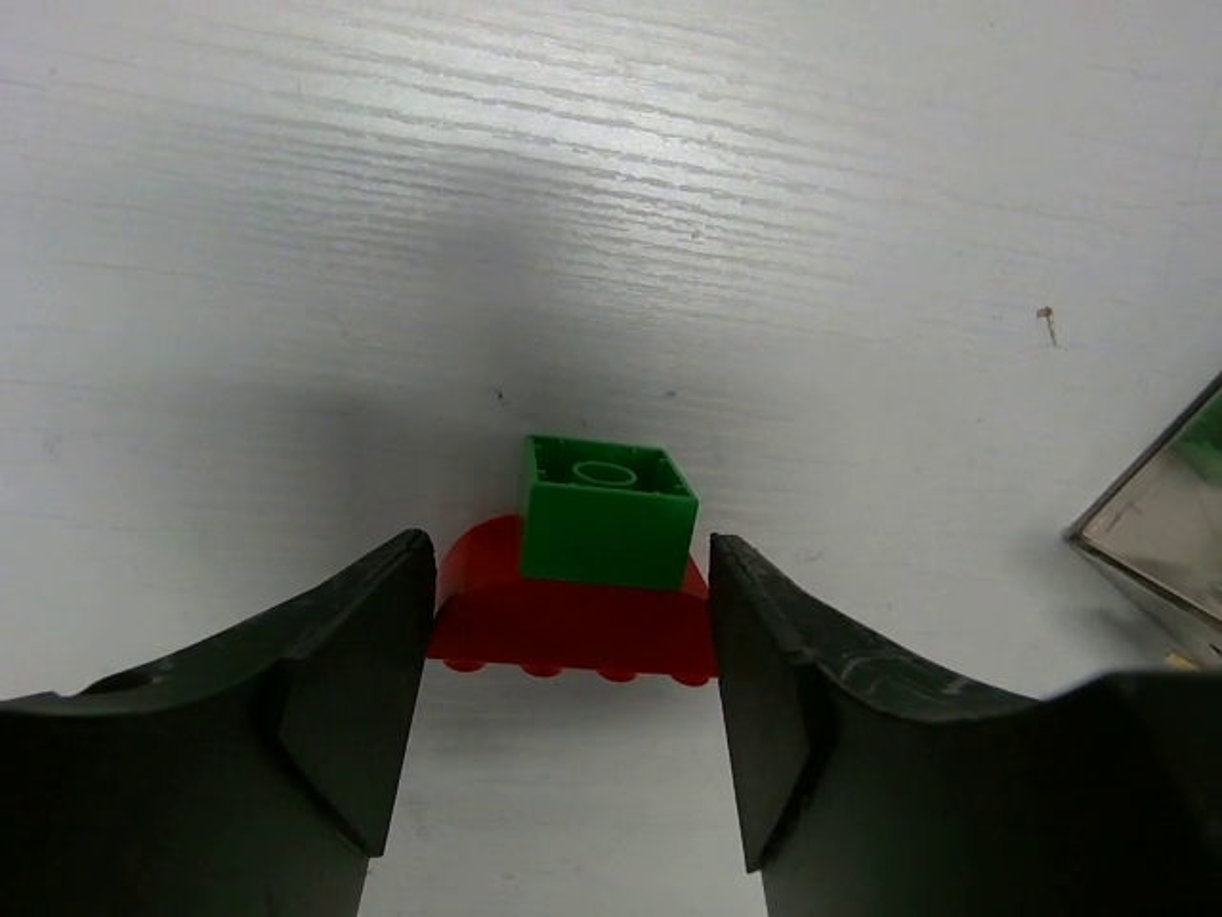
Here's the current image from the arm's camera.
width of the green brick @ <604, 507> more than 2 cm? Yes
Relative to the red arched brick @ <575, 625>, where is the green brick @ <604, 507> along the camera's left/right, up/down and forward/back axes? Right by 1 cm, up by 2 cm, back by 1 cm
